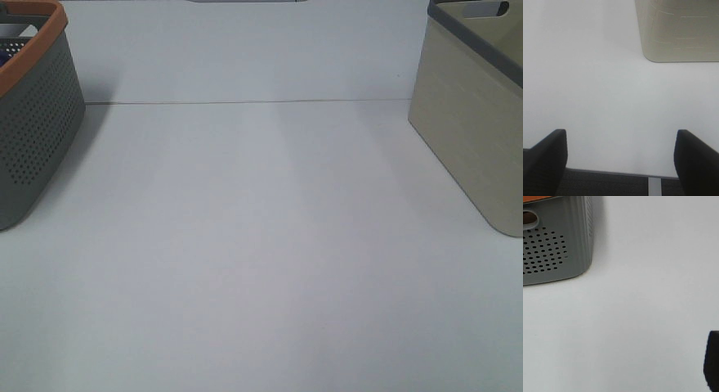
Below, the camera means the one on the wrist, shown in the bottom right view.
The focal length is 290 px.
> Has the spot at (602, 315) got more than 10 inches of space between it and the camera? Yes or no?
yes
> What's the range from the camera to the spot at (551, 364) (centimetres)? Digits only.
38.5
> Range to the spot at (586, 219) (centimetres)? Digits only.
42.1
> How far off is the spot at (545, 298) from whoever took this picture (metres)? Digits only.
0.454
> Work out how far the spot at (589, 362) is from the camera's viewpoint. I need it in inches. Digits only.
15.2
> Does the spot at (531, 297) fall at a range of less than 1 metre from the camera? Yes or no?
yes
